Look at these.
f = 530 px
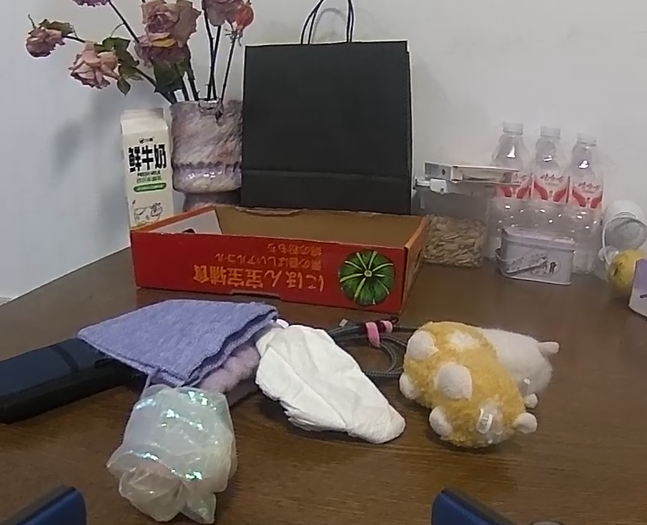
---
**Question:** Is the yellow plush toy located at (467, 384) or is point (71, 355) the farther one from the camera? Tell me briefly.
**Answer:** That's point (71, 355).

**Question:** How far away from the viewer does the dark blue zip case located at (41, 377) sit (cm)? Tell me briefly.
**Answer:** The camera is 32.5 cm from the dark blue zip case located at (41, 377).

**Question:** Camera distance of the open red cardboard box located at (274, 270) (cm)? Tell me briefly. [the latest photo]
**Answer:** Looks like 56.2 cm.

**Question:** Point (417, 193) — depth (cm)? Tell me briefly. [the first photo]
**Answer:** The depth is 75.9 cm.

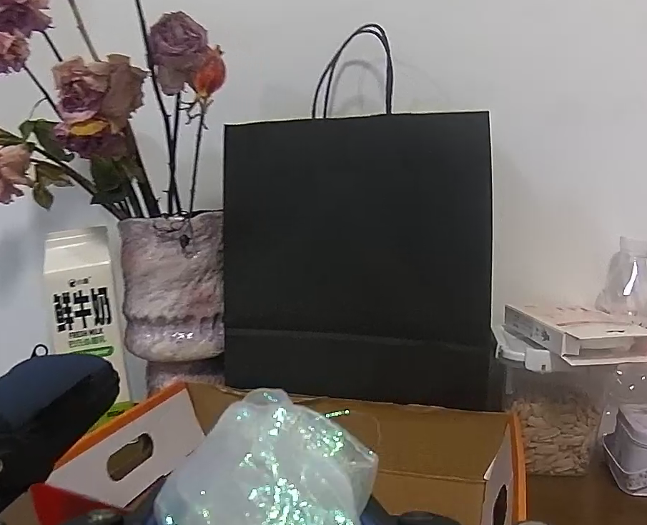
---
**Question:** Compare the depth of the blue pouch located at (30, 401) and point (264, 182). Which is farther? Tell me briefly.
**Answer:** Point (264, 182) is the more distant one.

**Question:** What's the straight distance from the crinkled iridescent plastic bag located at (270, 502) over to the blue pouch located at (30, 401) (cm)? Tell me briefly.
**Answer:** approx 12.5 cm

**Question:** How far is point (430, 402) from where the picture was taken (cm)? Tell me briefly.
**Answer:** The camera is 45.4 cm from point (430, 402).

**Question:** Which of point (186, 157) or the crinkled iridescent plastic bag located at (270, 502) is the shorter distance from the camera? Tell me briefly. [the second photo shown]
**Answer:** The crinkled iridescent plastic bag located at (270, 502), by the look of it.

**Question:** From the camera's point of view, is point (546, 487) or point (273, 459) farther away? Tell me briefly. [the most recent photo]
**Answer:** That's point (546, 487).

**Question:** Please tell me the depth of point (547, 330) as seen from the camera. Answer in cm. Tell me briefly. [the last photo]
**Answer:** I'd estimate 42.3 cm.

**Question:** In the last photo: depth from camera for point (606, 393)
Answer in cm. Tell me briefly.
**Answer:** Estimated at 43.4 cm.

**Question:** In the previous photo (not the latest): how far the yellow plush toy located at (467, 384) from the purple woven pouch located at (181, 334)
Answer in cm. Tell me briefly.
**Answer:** That's roughly 19.0 cm.

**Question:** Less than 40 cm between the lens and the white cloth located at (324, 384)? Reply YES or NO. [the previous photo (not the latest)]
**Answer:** YES

